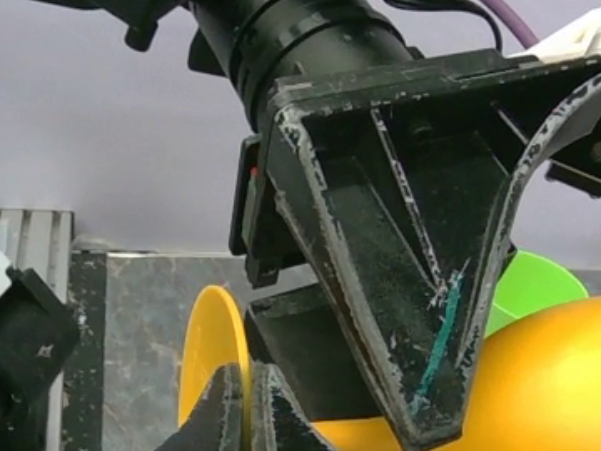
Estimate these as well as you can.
Input: Camera distance of the point at (391,154)?
Options: 18.3 cm | 32.8 cm
Output: 18.3 cm
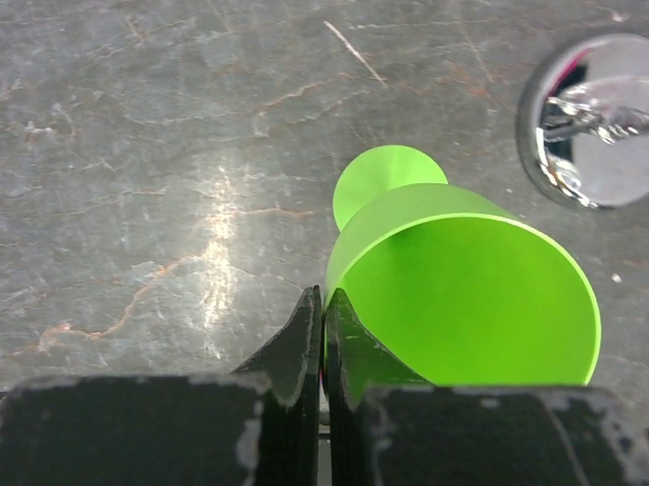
Input: Camera distance of the point at (461,350)?
Options: 17.0 cm | 28.9 cm
Output: 17.0 cm
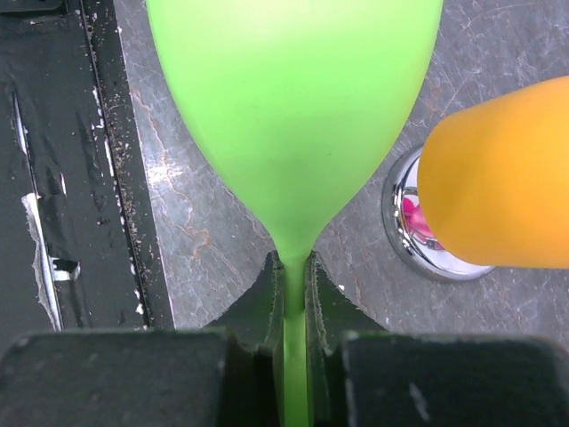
Input: Camera distance of the point at (193,155)?
Options: 113.4 cm | 62.7 cm | 34.7 cm
Output: 34.7 cm
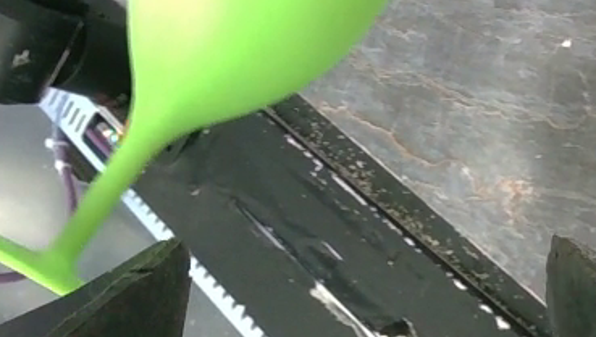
Input: Camera distance of the point at (537,74)?
Options: 84.7 cm | 39.2 cm | 183.3 cm | 18.1 cm
Output: 39.2 cm
